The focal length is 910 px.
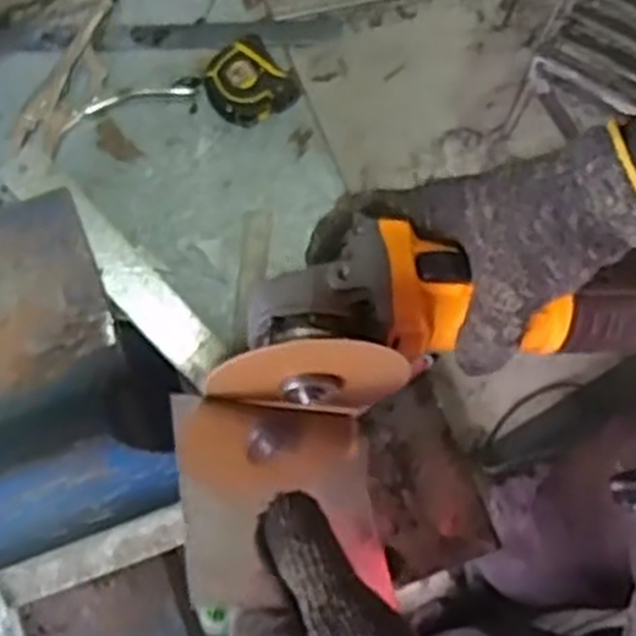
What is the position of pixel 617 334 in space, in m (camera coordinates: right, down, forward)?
(0.159, 0.009, 0.503)

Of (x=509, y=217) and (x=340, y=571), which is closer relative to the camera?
(x=340, y=571)

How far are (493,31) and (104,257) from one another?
941mm

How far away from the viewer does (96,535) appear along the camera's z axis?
0.515 metres

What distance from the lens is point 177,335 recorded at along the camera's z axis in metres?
0.788

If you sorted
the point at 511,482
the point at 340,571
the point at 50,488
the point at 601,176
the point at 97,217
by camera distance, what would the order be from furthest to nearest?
the point at 511,482 → the point at 97,217 → the point at 50,488 → the point at 601,176 → the point at 340,571

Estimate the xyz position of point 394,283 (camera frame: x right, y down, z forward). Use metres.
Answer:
(0.037, -0.017, 0.455)

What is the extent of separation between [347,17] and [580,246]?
44.60 inches

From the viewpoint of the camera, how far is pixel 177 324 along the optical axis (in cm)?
78.9

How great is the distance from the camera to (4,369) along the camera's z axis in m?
0.611

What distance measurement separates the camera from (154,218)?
830 millimetres

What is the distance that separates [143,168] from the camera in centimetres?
83.7

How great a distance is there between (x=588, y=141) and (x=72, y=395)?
14.07 inches

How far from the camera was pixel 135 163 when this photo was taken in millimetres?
835

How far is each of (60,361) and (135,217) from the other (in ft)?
0.823

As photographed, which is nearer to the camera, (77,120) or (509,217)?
(509,217)

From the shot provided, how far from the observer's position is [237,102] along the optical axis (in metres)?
0.828

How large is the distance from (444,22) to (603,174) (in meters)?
1.121

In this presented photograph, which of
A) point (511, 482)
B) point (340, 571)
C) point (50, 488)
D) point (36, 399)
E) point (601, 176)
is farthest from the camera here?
point (511, 482)

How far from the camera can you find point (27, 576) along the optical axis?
19.88 inches

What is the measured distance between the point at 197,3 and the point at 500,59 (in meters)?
0.730

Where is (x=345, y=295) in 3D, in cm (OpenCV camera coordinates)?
(1.3, -1.1, 45.3)

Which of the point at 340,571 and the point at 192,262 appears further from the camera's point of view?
the point at 192,262
